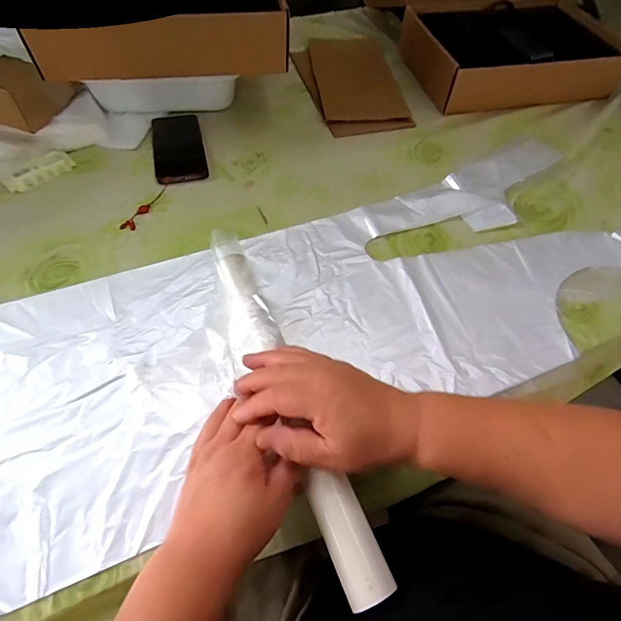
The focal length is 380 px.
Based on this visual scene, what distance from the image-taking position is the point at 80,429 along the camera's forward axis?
0.376m

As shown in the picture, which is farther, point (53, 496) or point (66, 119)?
point (66, 119)

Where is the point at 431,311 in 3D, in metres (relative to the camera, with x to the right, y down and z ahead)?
(0.148, 0.001, 0.460)

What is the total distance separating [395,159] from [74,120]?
0.520 meters

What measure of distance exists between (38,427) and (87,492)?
0.088 m

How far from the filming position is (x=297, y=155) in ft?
2.009

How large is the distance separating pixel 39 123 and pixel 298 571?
71.1 cm

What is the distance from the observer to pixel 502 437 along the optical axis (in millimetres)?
275

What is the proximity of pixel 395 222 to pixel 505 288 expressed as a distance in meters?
0.169

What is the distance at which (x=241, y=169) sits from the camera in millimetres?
591

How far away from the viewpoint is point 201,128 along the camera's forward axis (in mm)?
630

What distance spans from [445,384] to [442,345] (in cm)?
4.9

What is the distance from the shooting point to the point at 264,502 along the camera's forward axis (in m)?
0.293

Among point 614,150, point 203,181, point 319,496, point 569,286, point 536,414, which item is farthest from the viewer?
point 614,150

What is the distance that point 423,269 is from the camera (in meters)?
0.495

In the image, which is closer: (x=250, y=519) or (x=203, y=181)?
(x=250, y=519)

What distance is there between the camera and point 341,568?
30.0 centimetres

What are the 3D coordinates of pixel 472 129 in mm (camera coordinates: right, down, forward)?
(278, -310, 645)

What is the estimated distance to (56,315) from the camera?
441 mm

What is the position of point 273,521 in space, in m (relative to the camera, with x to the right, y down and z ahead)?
(-0.029, 0.166, 0.295)

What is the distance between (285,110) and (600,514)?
0.693 m

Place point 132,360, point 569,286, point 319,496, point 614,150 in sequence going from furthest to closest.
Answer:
1. point 614,150
2. point 569,286
3. point 132,360
4. point 319,496

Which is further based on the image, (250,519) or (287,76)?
(287,76)
